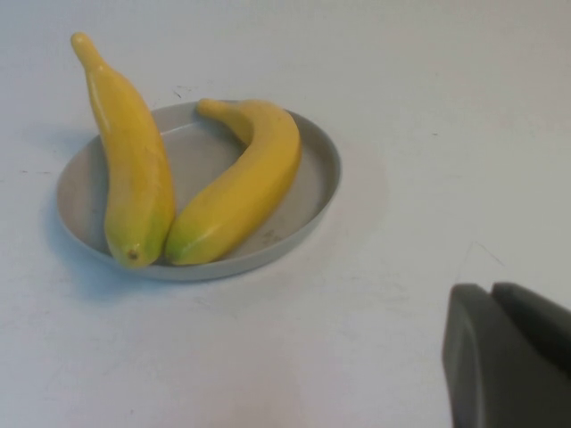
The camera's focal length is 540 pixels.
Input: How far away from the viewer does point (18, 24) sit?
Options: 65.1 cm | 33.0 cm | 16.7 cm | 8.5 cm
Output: 65.1 cm
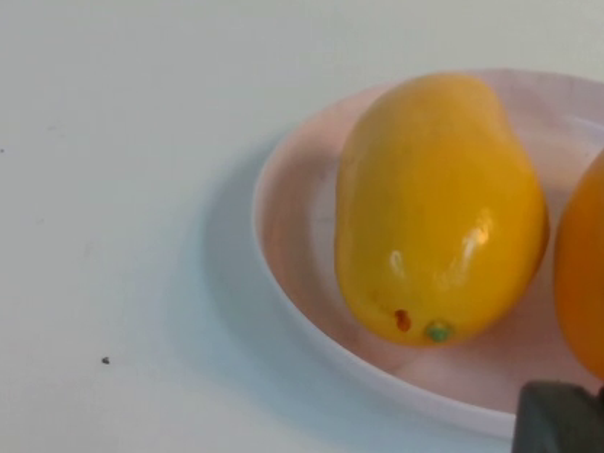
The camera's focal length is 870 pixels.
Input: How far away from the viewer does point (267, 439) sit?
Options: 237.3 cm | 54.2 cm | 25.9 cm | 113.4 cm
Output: 25.9 cm
